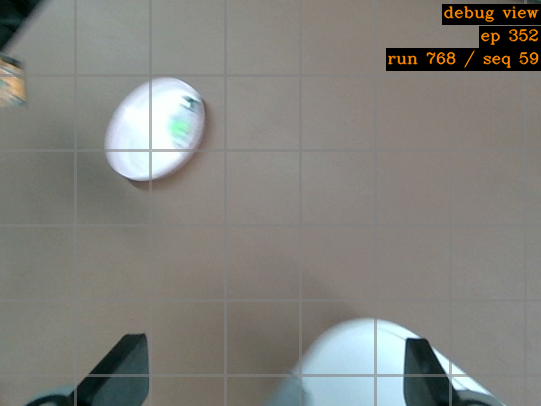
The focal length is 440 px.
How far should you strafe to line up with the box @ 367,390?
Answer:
5.5 cm right
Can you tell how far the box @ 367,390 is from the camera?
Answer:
31.6 cm
